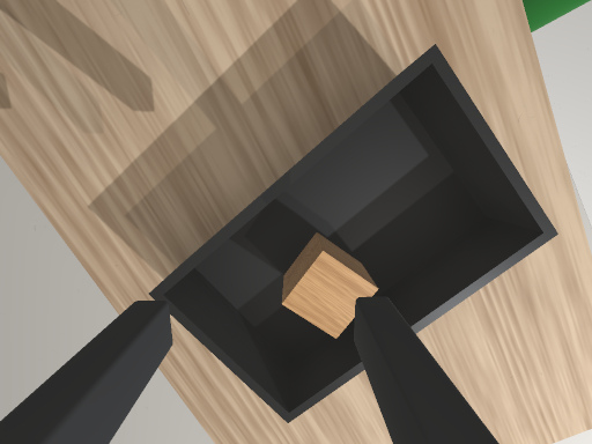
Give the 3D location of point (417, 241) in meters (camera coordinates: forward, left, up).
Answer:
(0.208, -0.096, -0.015)

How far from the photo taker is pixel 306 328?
0.736 feet

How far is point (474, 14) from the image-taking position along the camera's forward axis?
0.176 meters

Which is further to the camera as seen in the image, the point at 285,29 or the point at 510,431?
the point at 510,431

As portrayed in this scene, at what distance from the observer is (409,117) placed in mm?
187

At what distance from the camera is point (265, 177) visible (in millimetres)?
199

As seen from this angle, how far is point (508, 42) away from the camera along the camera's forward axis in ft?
0.591

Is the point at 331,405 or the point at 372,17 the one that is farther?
the point at 331,405

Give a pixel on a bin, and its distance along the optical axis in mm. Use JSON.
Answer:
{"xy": [380, 209], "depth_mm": 202}

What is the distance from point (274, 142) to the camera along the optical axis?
0.634ft

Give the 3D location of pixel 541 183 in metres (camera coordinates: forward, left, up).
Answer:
(0.202, -0.188, 0.030)

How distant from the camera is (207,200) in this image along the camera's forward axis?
7.96 inches

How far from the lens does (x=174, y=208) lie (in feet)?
0.667

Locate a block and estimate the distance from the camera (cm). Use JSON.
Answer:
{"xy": [326, 286], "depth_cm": 16.7}

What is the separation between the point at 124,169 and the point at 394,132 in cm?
20.1

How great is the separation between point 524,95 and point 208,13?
8.90 inches

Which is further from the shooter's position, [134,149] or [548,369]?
[548,369]

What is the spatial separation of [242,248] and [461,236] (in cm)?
17.2

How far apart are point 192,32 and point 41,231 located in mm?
191
